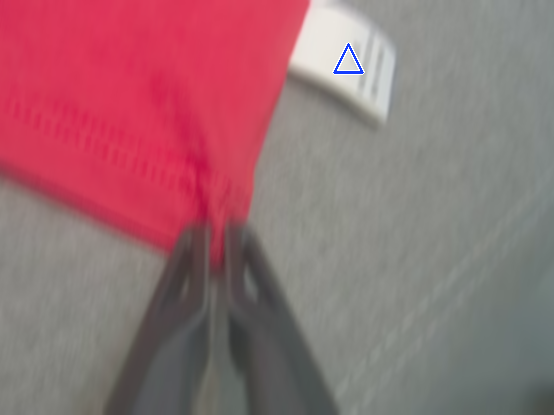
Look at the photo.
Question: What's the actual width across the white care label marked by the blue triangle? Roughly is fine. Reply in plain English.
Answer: Edge to edge, the white care label marked by the blue triangle spans 29 mm.

